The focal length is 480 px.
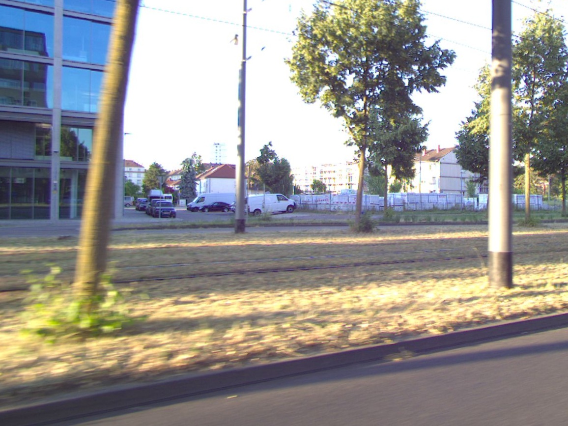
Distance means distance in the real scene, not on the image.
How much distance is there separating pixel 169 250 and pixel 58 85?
28.9 meters

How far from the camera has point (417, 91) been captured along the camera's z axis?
18.6 meters

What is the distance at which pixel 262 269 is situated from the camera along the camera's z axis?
902 centimetres

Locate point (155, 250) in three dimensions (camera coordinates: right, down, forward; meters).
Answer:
(-2.95, 0.84, 11.82)

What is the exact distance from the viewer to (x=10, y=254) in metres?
11.1

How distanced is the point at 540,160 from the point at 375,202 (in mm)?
15937

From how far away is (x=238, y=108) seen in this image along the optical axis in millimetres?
16532

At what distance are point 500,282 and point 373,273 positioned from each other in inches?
101

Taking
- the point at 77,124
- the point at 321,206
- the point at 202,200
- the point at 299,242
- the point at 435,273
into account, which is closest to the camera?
the point at 435,273

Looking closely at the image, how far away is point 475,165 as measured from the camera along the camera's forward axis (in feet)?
123

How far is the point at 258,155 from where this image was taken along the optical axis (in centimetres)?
2932

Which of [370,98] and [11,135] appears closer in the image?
[370,98]

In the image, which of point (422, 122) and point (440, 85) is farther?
point (422, 122)

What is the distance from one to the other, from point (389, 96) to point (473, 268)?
12.7 metres

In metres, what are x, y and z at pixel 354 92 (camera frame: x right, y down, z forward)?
(2.57, -4.22, 17.26)

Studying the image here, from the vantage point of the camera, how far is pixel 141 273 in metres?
8.39

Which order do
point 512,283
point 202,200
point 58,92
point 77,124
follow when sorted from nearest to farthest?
point 512,283 → point 58,92 → point 77,124 → point 202,200

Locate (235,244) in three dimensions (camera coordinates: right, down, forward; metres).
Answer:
(-1.23, 0.79, 13.02)

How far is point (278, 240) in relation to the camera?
48.5 ft

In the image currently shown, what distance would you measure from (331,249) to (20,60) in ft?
105

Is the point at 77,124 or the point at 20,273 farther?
the point at 77,124

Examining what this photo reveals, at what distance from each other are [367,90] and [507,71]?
41.5 feet

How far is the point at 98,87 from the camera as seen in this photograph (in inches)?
181
